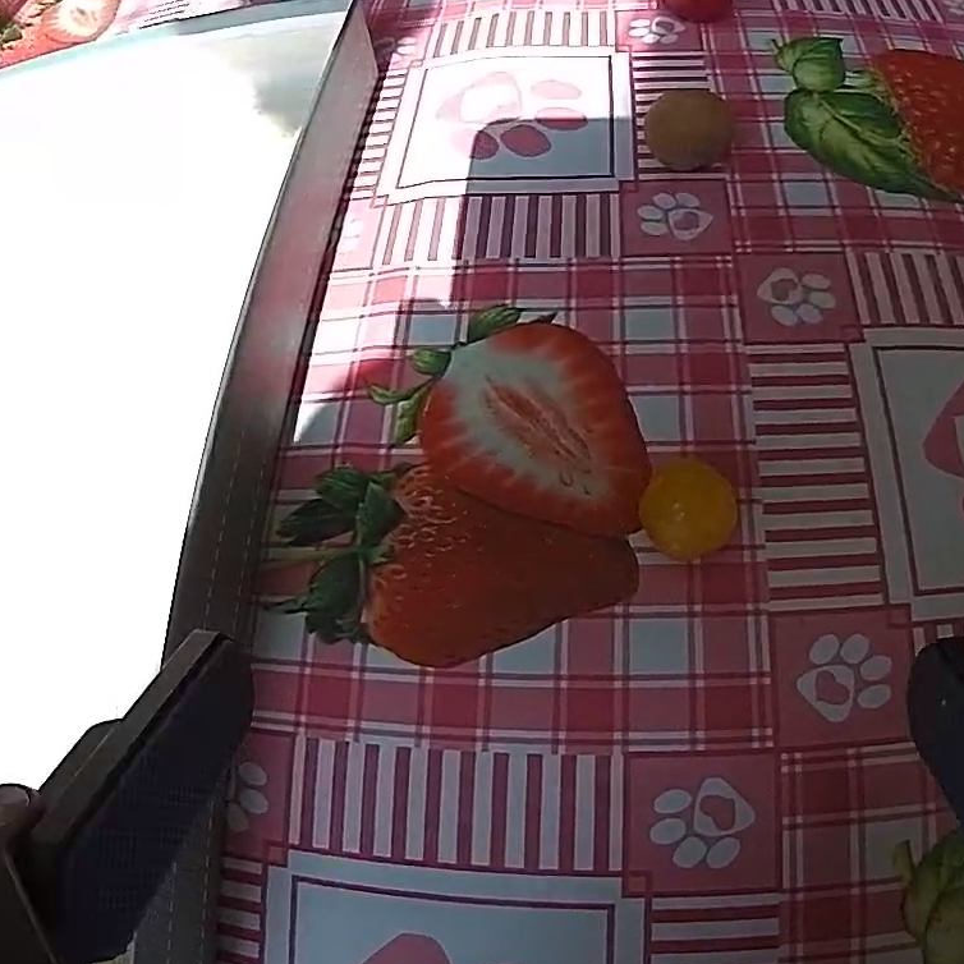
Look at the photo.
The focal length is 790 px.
* **depth reading for the yellow fruit (inches):** 6
